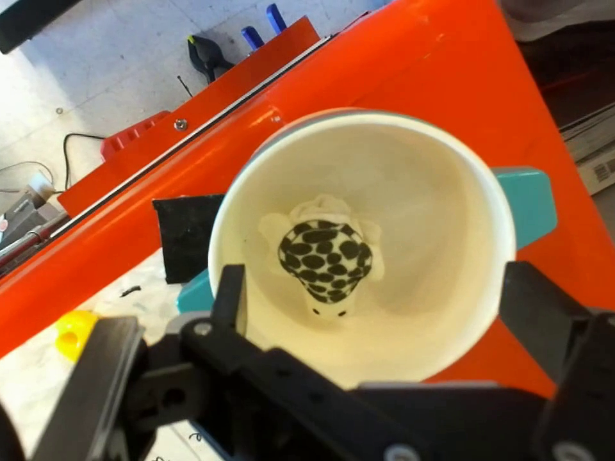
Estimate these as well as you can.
> distance from camera to the turtle plush toy near (324, 259)? [centimeters]
Around 22.6 centimeters
> In terms of depth, which comes first from the camera: the orange-red cabinet near (452, 84) or the spot at (195, 26)?
The orange-red cabinet near (452, 84)
> Camera distance of the white pot near (433, 225)? [centimeters]
Around 22.6 centimeters
> what is distance of the spot at (6, 292) to the camera
[centimeters]
Around 27.4 centimeters
> Say which is nearer to the lens: the spot at (14, 20) or the spot at (606, 251).
The spot at (606, 251)
> Work out how far the spot at (255, 248) is from the camera's viewpoint. [centimeters]
Around 22.8 centimeters
> Give me the depth of the spot at (3, 42). [centimeters]
Around 103.5 centimeters
